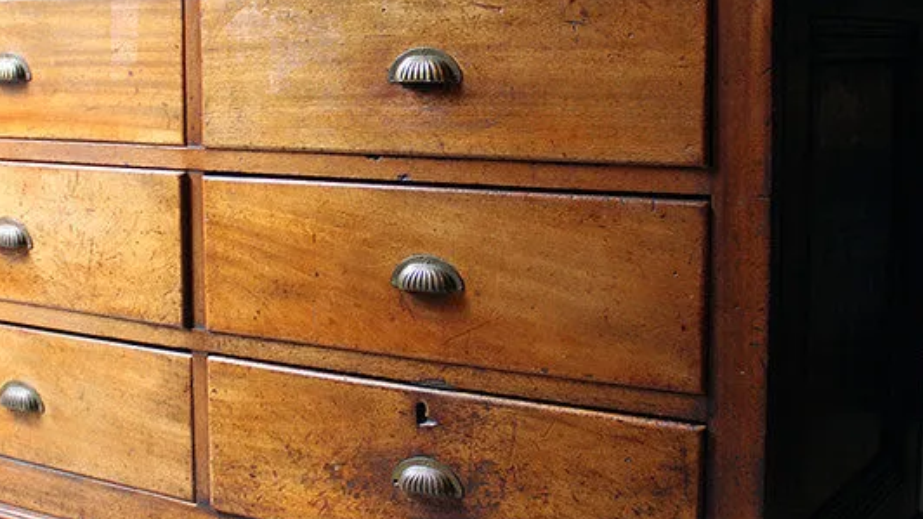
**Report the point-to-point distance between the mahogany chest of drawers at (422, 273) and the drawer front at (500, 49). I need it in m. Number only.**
0.28

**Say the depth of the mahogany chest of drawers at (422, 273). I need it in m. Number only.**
2.30

